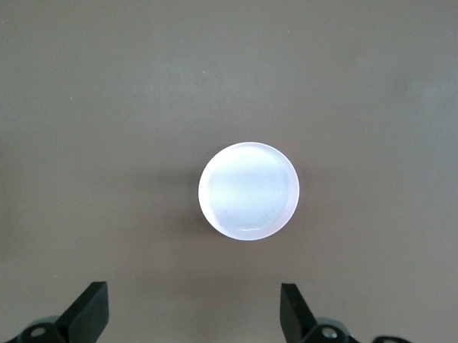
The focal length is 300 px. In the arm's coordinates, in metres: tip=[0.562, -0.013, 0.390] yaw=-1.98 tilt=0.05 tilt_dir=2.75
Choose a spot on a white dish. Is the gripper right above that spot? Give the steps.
White dish: at (249, 190)
Spot straight below the gripper: (208, 181)
Error right in the picture: about 0.076 m
Error up in the picture: about -0.020 m
Picture right, in the arm's axes = (cos(yaw), sin(yaw)) = (cos(-1.98), sin(-1.98)) = (-0.398, -0.917)
Picture up, in the arm's axes = (-sin(yaw), cos(yaw)) = (0.917, -0.398)
Move = error right * picture right + error up * picture up = 0.076 * (-0.398, -0.917) + (-0.020) * (0.917, -0.398) = (-0.049, -0.062) m
Goal = tip + move = (0.562, -0.013) + (-0.049, -0.062) = (0.513, -0.075) m
Distance to move = sqrt((-0.049)^2 + (-0.062)^2) = 0.079 m
Lined up (within 0.02 m)? 0.079 >= 0.02, so no
